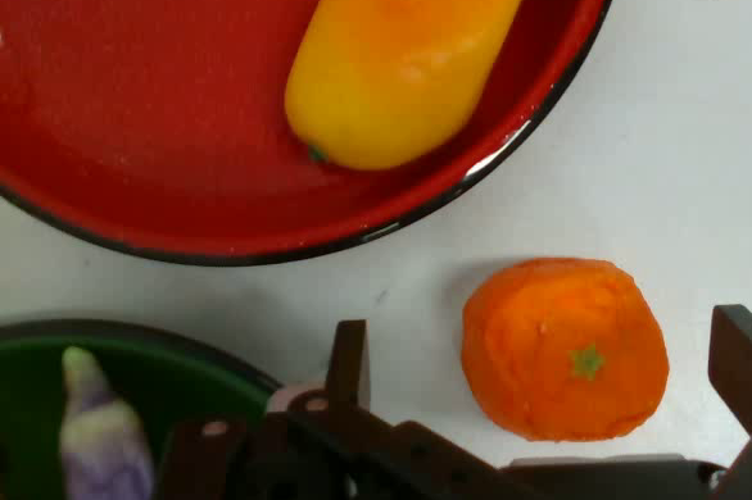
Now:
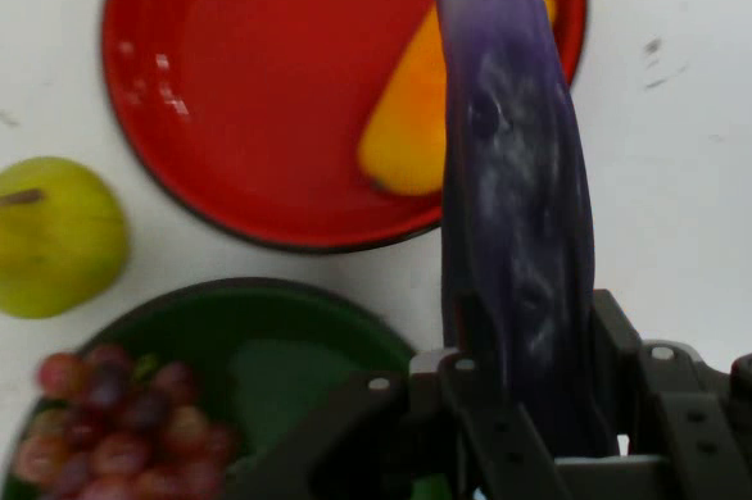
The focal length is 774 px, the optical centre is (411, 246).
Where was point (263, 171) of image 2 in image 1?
[138, 135]
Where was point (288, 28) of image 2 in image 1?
out of view
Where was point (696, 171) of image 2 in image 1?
out of view
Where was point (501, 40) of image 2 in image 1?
out of view
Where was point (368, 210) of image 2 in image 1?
[304, 193]
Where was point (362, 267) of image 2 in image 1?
[298, 276]
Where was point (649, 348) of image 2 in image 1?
on the gripper
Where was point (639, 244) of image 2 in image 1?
[704, 229]
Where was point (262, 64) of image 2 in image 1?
out of view
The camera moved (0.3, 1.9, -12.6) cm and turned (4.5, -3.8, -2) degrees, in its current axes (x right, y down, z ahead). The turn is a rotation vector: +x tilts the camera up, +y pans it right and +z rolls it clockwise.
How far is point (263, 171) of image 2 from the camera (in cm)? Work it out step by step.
Same point in image 1: (138, 135)
Lens distortion: small
Without the rotation = (138, 135) rotated by (-4.5, 3.8, 2) degrees = (199, 190)
Parallax in x = 199 - 263 = -64 px
Pixels from centre = 199 - 411 = -212 px
Depth = (focal length · move right - pixels from centre · move ahead) / parallax = (774 · 0.3 - (-212) · (-12.6)) / (-64) = (232.2 - 2671.2) / (-64) = -2439 / (-64) = 38.1 cm
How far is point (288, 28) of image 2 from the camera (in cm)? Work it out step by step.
Same point in image 1: out of view, so can't triangulate
Depth ≈ 39.9 cm
